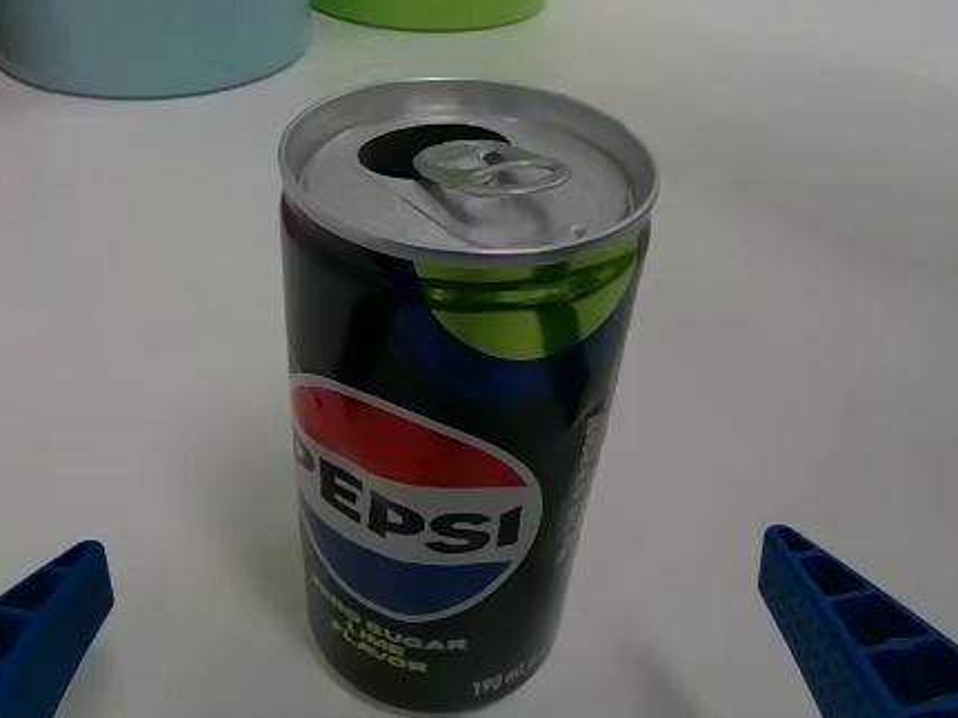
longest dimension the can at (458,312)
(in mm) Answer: Roughly 111 mm.
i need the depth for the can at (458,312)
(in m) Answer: Roughly 0.106 m.
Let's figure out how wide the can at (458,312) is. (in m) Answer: Roughly 0.048 m.
